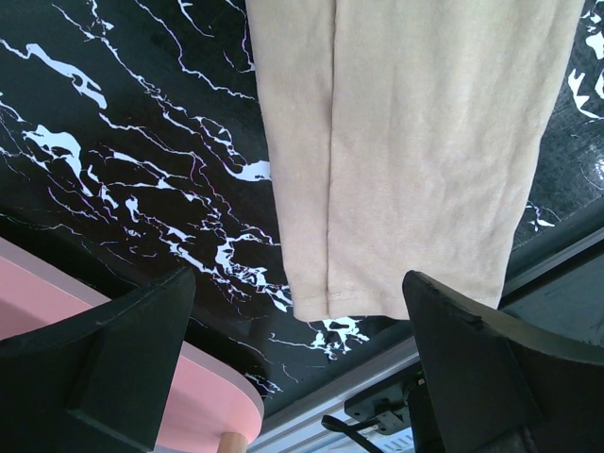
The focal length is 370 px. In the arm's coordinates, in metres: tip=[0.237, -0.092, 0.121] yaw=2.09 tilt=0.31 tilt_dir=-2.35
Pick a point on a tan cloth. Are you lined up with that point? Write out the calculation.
Tan cloth: at (408, 109)
Going straight down, the gripper lands at: (315, 172)
Error right in the image ≈ 0.052 m
Error up in the image ≈ 0.043 m
Image right, in the arm's axes = (cos(yaw), sin(yaw)) = (cos(2.09), sin(2.09)) = (-0.496, 0.868)
Image up, in the arm's axes = (-sin(yaw), cos(yaw)) = (-0.868, -0.496)
Move = error right × image right + error up × image up = 0.052 × (-0.496, 0.868) + 0.043 × (-0.868, -0.496) = (-0.063, 0.024) m
Goal = tip + move = (0.237, -0.092) + (-0.063, 0.024) = (0.174, -0.068) m
Length of the move = √((-0.063)² + 0.024²) = 0.067 m
Lined up (within 0.02 m)? 0.067 ≥ 0.02, so no
